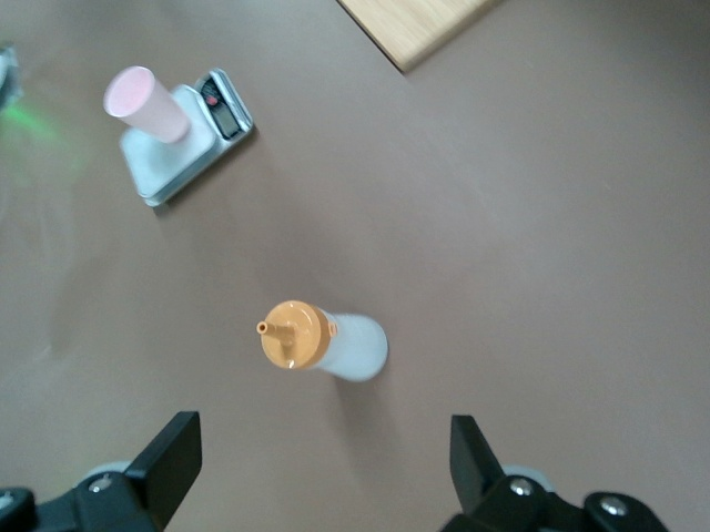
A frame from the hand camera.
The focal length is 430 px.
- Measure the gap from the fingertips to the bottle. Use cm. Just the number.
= 16.4
